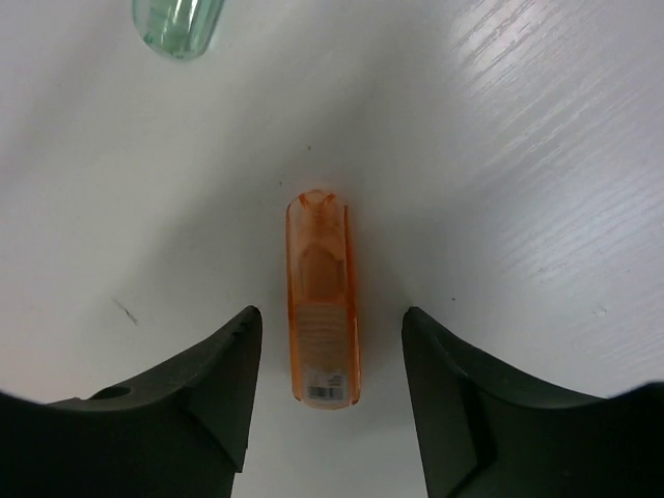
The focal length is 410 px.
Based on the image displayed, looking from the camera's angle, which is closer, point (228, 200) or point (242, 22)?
point (242, 22)

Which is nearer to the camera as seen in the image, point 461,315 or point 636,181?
point 636,181

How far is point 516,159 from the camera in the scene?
4.89 inches

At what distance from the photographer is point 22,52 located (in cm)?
13.3

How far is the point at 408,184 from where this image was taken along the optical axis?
0.433 feet

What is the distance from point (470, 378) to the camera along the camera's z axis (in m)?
0.081

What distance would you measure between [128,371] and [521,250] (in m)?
0.171

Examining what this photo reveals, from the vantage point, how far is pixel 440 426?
0.315 ft

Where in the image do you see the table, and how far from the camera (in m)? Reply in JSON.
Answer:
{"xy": [519, 156], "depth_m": 0.124}

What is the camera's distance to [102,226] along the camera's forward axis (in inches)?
6.09

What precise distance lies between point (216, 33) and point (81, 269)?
0.107 metres

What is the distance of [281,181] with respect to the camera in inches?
5.41

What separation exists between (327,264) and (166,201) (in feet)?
0.212

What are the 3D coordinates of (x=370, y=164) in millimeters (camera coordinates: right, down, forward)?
(11, -28, 131)

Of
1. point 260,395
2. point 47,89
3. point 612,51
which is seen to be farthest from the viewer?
point 260,395

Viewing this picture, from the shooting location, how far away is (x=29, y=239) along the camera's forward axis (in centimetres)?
16.2

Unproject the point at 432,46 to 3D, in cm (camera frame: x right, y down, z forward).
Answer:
(2.7, -5.9, 11.6)
